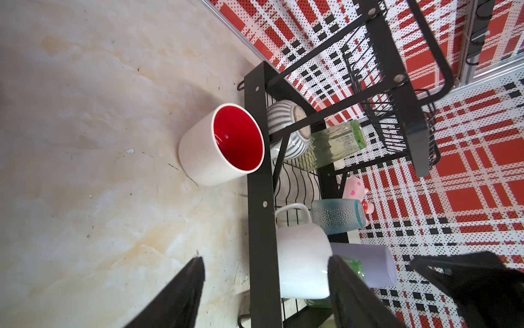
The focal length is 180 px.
**Question:** With respect to the white mug at (303, 242), does a leftward slide of the gripper in the camera image move it toward it or away from it?
A) toward it
B) away from it
**Answer:** B

**Question:** If grasping right here misses the white mug at (303, 242), was the gripper too far to the right or left in the camera view?
A) right
B) left
**Answer:** B

